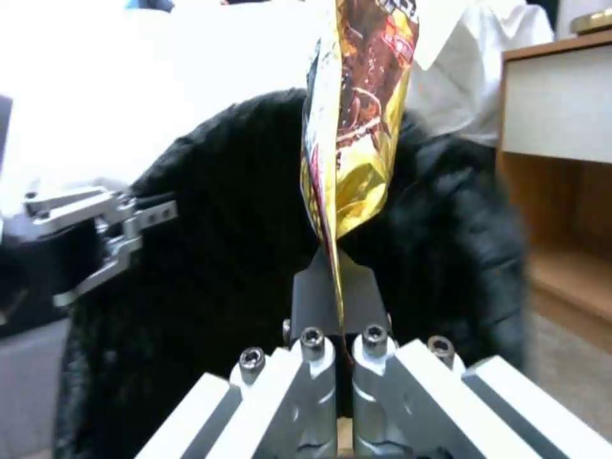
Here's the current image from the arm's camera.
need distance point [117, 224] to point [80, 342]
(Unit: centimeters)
It's about 6.0 cm.

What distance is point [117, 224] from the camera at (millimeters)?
203 mm or so.

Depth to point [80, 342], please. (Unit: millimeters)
It's 196 mm away.

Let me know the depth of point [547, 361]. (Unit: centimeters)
Depth: 59.0 cm.

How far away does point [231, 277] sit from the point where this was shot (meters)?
Its depth is about 0.265 m.

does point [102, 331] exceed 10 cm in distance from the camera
Yes

